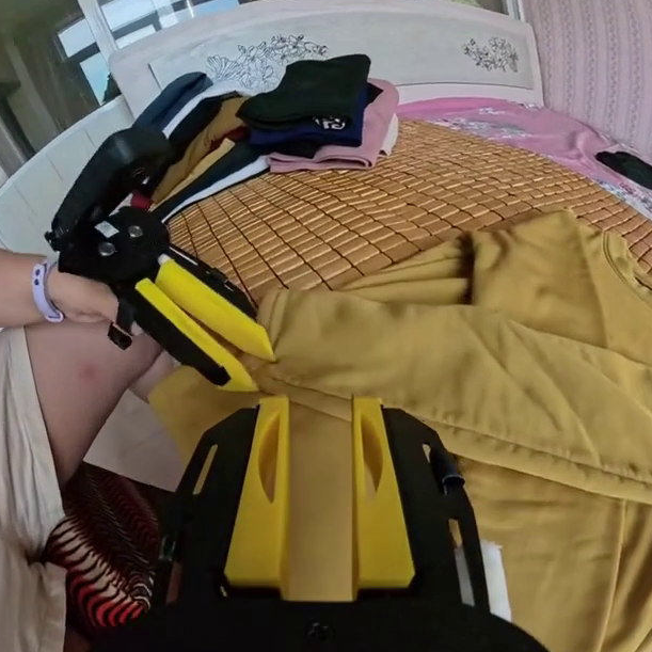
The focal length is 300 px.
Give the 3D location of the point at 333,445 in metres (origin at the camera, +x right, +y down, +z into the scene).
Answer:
(0.006, 0.086, 0.203)

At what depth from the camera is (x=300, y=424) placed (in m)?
0.215

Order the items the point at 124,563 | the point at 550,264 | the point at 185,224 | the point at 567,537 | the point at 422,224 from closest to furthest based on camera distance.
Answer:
the point at 567,537, the point at 124,563, the point at 550,264, the point at 422,224, the point at 185,224

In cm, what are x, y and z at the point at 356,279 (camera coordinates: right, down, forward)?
(3.5, -5.5, 34.6)

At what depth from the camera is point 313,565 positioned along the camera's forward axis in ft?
0.506

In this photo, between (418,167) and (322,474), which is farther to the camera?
(418,167)

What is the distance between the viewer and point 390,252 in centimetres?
37.1

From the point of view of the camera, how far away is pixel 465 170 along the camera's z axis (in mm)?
549

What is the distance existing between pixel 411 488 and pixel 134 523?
1.533 ft

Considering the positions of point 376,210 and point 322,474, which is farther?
point 376,210

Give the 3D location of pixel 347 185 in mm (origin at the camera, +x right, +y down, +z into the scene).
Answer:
(41, -277, 564)

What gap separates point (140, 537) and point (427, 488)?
1.450ft

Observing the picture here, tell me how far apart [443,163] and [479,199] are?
0.194 metres

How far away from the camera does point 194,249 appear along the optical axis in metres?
0.511

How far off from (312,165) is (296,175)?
0.042 metres

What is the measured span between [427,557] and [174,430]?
275mm

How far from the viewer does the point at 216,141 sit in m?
0.613

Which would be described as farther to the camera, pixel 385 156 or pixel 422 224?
pixel 385 156

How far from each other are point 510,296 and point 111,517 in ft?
1.883

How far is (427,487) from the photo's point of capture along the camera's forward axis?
7.0 cm

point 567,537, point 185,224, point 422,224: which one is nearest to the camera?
point 567,537

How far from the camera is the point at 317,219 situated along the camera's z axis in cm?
47.4

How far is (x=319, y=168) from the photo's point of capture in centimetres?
65.4
